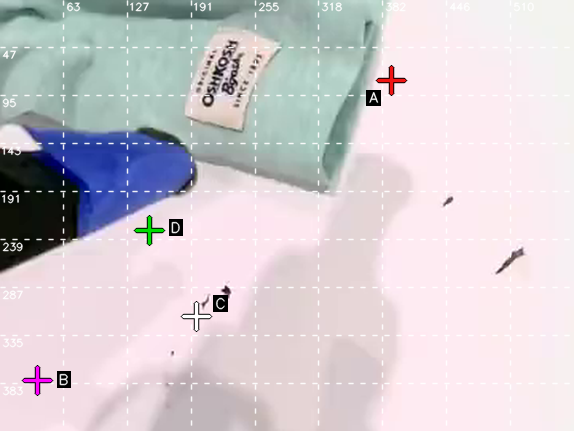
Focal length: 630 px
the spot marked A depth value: 141 mm.
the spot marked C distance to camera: 165 mm.
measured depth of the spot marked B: 198 mm.
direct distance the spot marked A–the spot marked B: 145 mm.
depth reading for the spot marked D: 175 mm.
